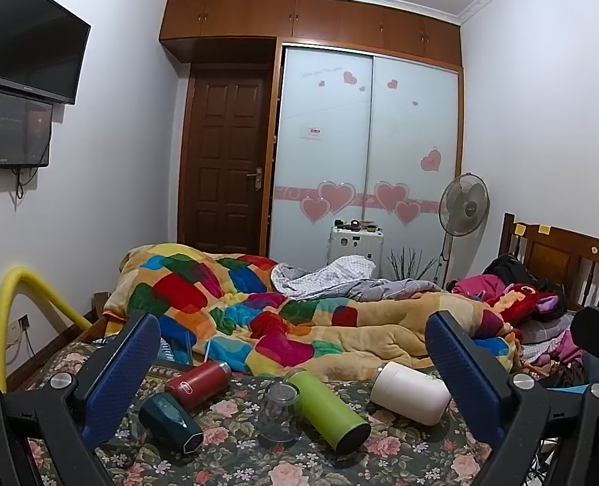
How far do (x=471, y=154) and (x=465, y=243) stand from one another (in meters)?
0.695

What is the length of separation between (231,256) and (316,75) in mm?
1600

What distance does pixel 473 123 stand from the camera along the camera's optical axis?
6.832 ft

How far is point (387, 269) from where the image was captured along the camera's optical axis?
2452 millimetres

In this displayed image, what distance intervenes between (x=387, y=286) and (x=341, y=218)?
4.518 feet

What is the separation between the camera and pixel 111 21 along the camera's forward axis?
1.327 m

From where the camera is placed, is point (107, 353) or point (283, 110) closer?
point (107, 353)

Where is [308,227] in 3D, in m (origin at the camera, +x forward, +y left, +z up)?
(2.438, -0.071, 0.123)

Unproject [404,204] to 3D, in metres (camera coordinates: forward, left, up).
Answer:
(2.398, -0.831, 0.294)

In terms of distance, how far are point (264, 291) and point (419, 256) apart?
63.85 inches

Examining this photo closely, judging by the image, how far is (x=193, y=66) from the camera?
8.847ft

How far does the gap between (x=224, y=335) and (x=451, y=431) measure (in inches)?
27.01

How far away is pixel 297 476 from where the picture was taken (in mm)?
364

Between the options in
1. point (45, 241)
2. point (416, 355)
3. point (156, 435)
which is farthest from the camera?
point (45, 241)

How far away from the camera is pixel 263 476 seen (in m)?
0.358

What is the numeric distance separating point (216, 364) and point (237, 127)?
269.3 cm

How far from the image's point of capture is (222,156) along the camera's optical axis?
289.8cm

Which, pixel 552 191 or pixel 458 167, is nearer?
pixel 552 191

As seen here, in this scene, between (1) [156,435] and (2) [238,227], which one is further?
(2) [238,227]

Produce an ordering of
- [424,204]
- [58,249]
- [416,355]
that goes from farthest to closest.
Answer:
[424,204], [58,249], [416,355]

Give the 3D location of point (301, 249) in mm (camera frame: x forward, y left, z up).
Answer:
(2468, -16, -48)

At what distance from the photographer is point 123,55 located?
1.606 meters

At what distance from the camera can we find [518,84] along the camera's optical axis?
1.445 meters
